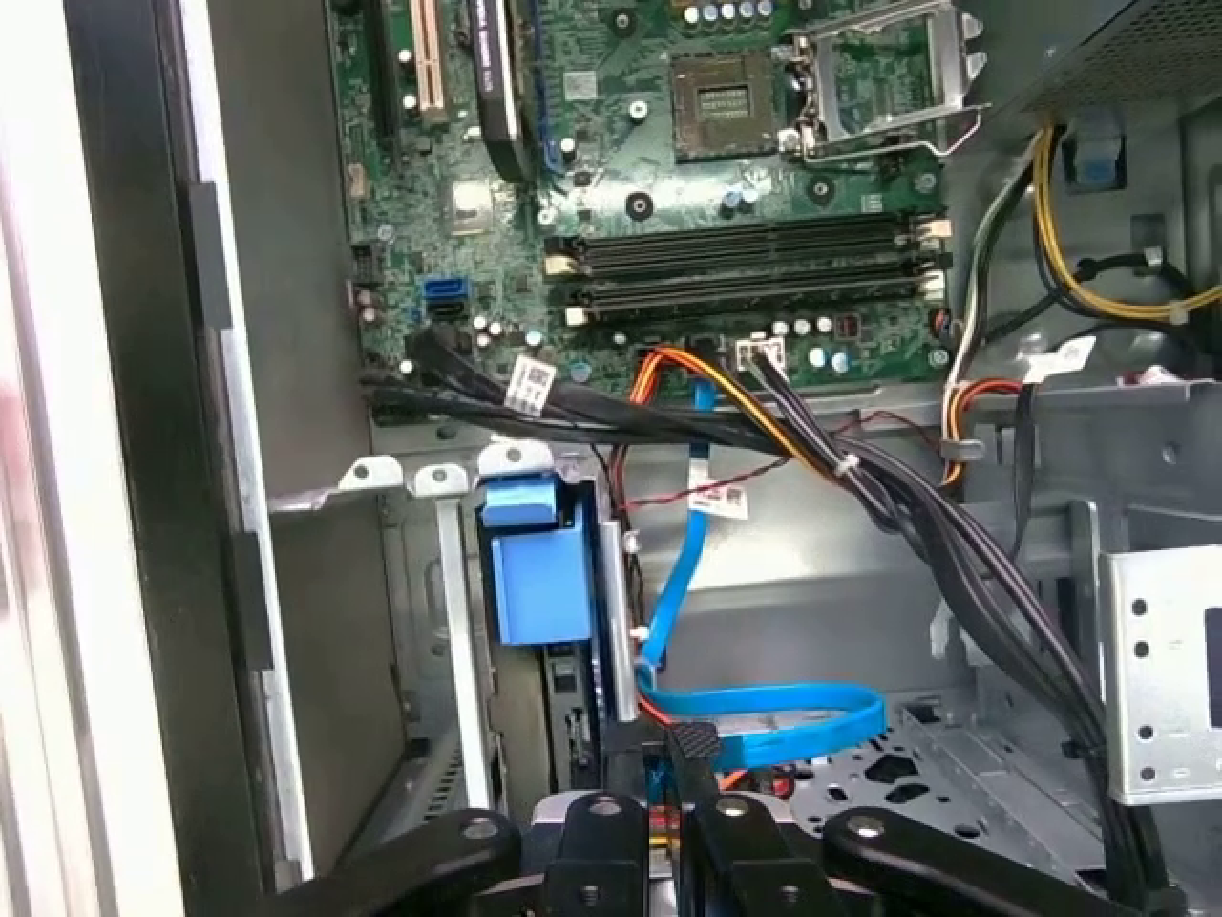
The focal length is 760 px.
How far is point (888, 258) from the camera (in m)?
0.308
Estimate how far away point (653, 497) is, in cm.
33.3
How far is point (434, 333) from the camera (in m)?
0.265
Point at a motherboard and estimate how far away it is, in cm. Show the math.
Pixel: (587, 182)
Edges: (346, 196), (942, 196)
Apparent size = 942 - 346 = 596 px
Actual size ≈ 24.5 cm
Depth = focal length · actual size / apparent size = 760 · 24.5 / 596 = 31.2 cm
